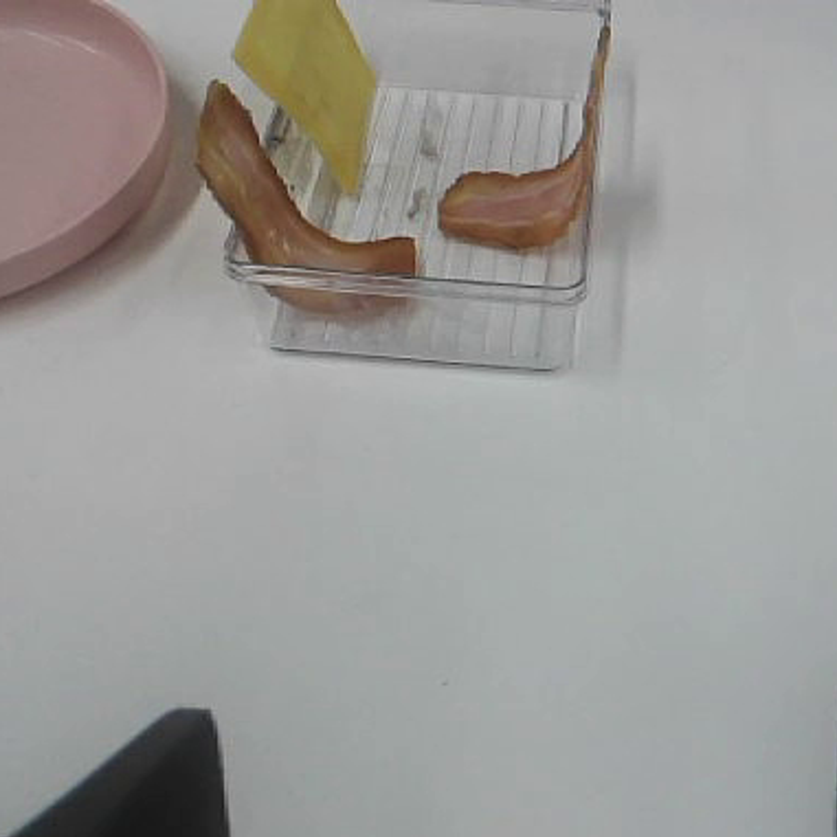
Test item: indicate whether the cheese is located left or right of the gripper.
a: right
b: left
b
After a 9 inches push forward along its pointing axis, is the end effector still shy of the bacon strip at [508, 209]?
a: Yes
b: No
a
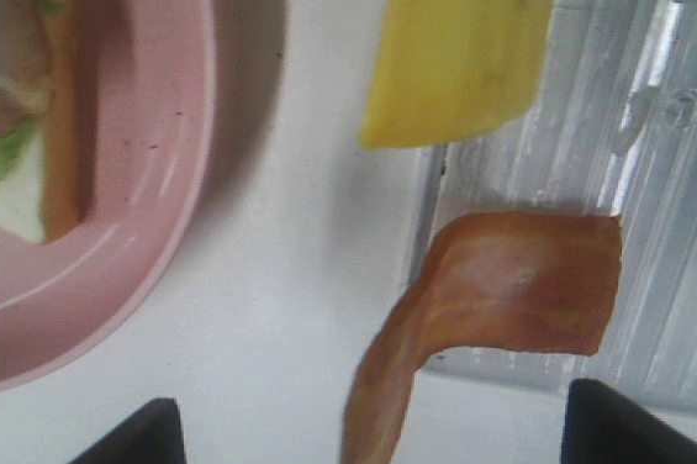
Test item: indicate whether the plate at [45, 302] is located left or right of the gripper.
a: left
b: right
a
After a 2 inches push forward along its pointing axis, is the end effector still shy of the plate at [45, 302]?
a: Yes
b: No
a
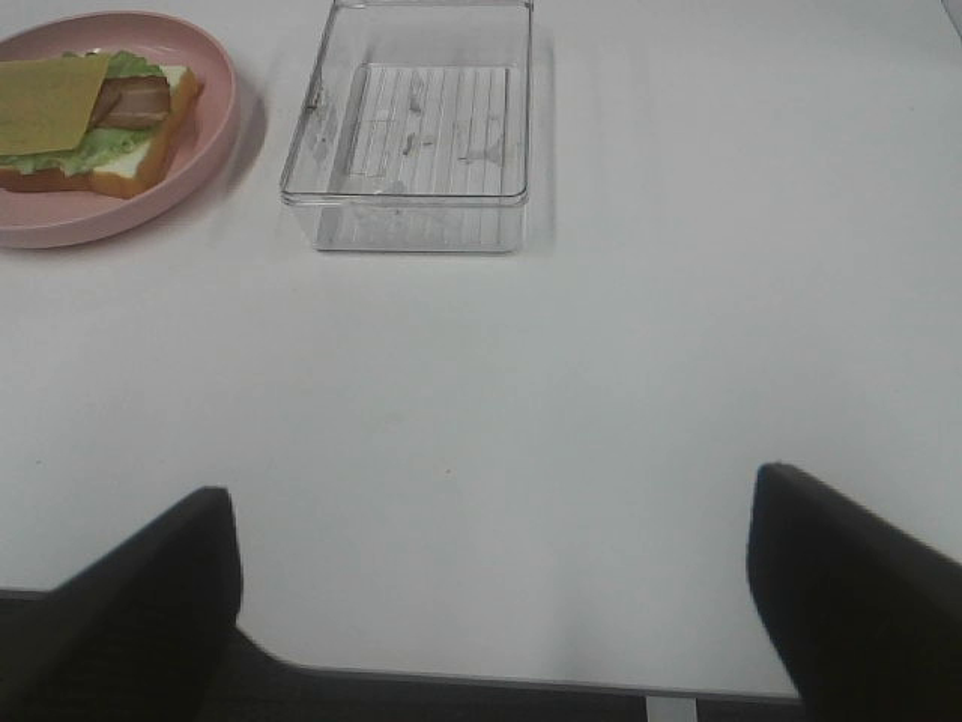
Test item: indicate whether the plate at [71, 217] is located left or right of the gripper.
a: right
b: left
b
After a 7.6 inches push forward along its pointing axis, is the end effector still shy of the plate?
a: Yes
b: No
a
